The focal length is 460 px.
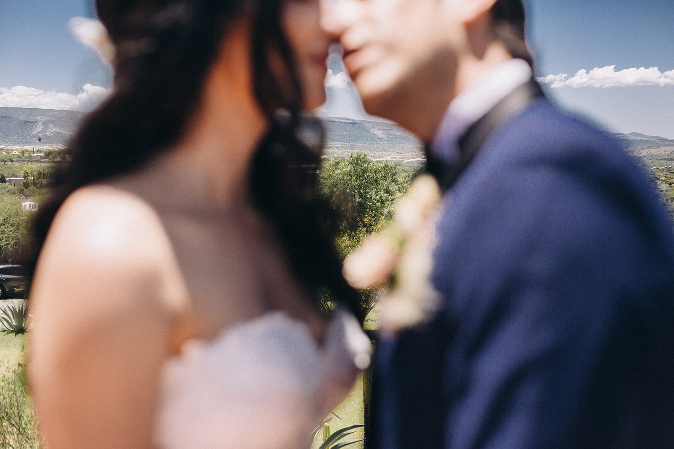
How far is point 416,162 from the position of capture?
2.33m

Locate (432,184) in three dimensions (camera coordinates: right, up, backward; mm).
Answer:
(329, 138, -1571)

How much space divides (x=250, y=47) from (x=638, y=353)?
139 centimetres

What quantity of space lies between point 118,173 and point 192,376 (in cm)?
72

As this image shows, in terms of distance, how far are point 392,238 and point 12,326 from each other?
20.4 metres

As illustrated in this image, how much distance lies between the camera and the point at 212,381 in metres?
1.42

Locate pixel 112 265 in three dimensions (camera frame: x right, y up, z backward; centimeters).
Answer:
(-60, -11, -122)

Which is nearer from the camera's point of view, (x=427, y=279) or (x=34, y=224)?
(x=427, y=279)

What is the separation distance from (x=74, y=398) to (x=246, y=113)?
1043 millimetres

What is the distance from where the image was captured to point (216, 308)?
1.44 meters

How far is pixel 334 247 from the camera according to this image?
96.0 inches

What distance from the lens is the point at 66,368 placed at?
1216 millimetres

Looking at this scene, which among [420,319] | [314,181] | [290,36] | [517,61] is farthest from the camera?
[314,181]

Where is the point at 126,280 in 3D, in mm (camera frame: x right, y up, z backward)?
(-568, -152, -1229)

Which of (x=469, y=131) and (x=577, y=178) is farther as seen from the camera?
(x=469, y=131)

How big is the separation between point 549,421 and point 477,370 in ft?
0.54

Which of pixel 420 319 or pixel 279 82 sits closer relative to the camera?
pixel 420 319

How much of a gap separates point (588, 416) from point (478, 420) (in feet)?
0.72

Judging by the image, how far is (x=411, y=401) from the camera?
1.18 metres

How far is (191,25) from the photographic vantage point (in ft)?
4.67

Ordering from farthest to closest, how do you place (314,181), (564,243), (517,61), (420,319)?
1. (314,181)
2. (517,61)
3. (420,319)
4. (564,243)

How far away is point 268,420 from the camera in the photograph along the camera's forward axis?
4.83 feet

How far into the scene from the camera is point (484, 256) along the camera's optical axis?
3.31ft
